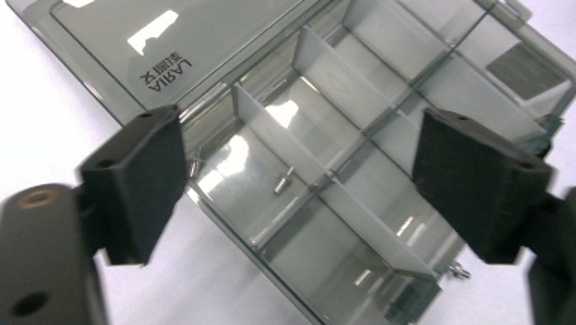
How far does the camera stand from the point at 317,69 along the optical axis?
18.6cm

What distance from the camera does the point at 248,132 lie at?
0.624 ft

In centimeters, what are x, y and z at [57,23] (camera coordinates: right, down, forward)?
(-13.6, -8.2, 18.7)

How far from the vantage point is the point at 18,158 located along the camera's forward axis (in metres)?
0.17

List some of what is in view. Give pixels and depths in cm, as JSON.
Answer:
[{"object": "small screw", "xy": [284, 180], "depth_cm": 18.4}]

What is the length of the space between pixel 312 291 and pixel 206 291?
0.182ft

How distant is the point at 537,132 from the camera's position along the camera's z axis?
0.554 ft

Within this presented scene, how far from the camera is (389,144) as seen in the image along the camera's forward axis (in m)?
0.19

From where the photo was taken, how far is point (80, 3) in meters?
0.19

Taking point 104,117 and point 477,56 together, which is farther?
point 477,56

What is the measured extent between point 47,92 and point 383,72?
0.665 feet

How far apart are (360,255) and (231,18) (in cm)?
16.4

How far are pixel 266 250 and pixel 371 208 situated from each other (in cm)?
6.4

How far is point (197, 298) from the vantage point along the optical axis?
0.544 ft

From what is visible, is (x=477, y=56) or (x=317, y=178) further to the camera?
(x=477, y=56)

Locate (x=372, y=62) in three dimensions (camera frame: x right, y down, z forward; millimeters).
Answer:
(55, -66, 213)

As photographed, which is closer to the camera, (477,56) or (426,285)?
(426,285)

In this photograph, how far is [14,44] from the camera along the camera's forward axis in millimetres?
185
